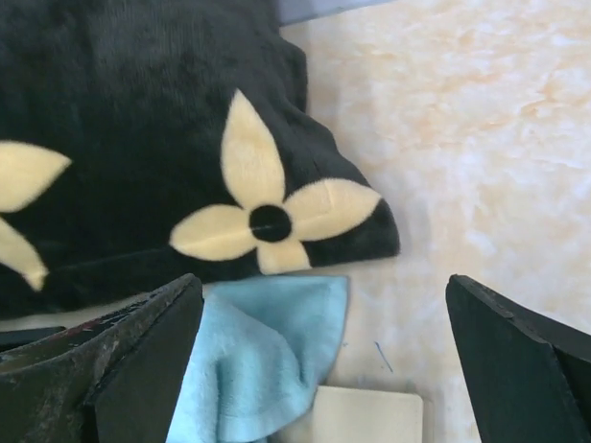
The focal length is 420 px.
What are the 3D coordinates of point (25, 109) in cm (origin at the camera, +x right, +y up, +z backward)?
(-17.3, 7.2, -28.3)

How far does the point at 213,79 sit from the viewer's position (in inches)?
11.06

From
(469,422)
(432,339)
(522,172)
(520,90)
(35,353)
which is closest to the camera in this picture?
(35,353)

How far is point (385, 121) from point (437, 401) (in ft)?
0.784

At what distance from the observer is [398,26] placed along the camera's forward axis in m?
0.424

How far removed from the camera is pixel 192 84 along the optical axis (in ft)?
0.910

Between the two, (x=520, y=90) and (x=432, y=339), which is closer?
(x=432, y=339)

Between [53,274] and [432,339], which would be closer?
[432,339]

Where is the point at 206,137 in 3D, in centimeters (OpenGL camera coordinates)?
(-5.7, 5.4, -27.6)

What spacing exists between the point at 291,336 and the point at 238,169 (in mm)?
128

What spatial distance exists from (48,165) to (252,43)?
0.543ft

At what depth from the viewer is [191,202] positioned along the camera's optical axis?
291 mm

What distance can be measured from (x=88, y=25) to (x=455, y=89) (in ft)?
0.950

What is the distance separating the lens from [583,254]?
26.6cm

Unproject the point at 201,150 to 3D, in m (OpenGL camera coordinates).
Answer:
(-0.060, 0.046, -0.277)

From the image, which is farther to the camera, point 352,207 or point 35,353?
point 352,207

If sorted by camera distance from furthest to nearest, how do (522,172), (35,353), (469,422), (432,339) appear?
(522,172)
(432,339)
(469,422)
(35,353)

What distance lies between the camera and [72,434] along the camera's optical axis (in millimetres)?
78

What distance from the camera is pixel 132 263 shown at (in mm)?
331

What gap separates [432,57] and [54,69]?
0.312m

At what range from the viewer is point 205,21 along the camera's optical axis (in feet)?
0.979

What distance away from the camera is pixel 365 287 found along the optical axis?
314mm

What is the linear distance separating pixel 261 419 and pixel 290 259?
0.350 feet
